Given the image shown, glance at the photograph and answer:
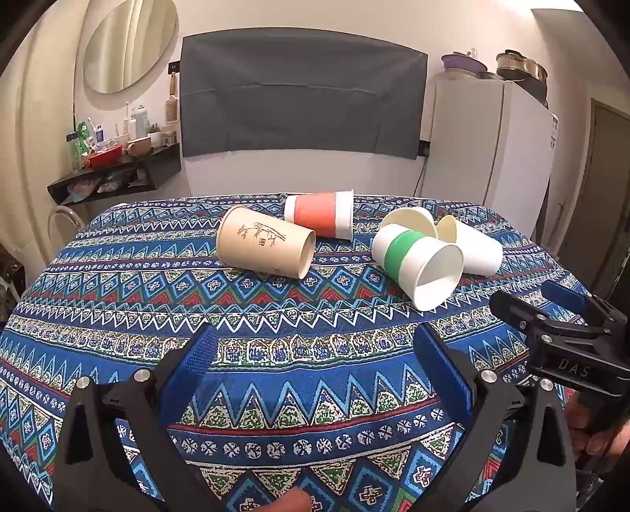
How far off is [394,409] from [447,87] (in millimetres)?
1298

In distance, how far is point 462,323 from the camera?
0.698ft

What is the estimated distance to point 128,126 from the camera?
29.51 inches

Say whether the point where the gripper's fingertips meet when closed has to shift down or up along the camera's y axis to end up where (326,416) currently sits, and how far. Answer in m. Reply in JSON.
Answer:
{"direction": "down", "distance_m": 0.072}

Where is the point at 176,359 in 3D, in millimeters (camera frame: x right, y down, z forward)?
(-52, 39, 75)

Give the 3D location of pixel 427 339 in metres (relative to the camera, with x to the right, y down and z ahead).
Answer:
(0.050, 0.036, 0.094)

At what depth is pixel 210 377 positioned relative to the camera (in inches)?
6.04

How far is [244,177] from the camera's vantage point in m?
1.045

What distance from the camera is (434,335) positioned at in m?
0.093

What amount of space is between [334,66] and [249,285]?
3.424ft

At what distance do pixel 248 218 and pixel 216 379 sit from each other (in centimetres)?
15.1

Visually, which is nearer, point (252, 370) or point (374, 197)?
point (252, 370)

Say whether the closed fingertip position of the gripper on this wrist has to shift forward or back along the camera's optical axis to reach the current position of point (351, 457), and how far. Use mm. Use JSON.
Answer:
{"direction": "back", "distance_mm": 18}

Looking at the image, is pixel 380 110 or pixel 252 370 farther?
pixel 380 110

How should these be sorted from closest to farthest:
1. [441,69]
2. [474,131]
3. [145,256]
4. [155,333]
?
[155,333] → [145,256] → [474,131] → [441,69]

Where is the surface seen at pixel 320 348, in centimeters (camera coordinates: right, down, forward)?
(0.5, 7.4, 18.7)

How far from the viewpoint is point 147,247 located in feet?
0.959

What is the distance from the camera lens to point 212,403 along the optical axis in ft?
0.445

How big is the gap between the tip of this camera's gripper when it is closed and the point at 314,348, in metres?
0.068

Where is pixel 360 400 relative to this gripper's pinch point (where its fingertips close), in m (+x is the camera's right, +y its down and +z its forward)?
(0.033, 0.066, 0.017)

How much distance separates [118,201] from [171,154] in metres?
0.306

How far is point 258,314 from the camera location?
214mm

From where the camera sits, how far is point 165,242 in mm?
305

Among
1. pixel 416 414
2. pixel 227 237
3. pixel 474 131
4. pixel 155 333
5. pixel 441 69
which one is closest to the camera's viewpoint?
pixel 416 414

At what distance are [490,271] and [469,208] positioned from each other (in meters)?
0.324

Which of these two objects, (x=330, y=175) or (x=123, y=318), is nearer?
(x=123, y=318)

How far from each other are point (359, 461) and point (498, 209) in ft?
3.282
